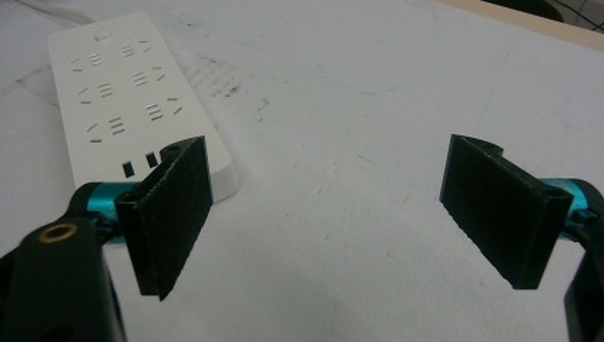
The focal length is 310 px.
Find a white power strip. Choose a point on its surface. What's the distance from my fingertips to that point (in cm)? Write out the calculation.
Where the fingertips would meet: at (326, 188), depth ≈ 11.2 cm
White power strip: at (131, 107), depth ≈ 21.5 cm
Ahead = object depth - fingertip depth = 21.5 - 11.2 = 10.3 cm
Right of the fingertips ≈ -12.7 cm
Down from the fingertips ≈ -5.0 cm
Distance = √(ahead² + right² + down²) = √(10.3² + (-12.7)² + (-5.0)²) = 17.1 cm
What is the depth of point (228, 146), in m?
0.23
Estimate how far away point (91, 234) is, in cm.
6.5
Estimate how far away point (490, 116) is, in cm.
25.5
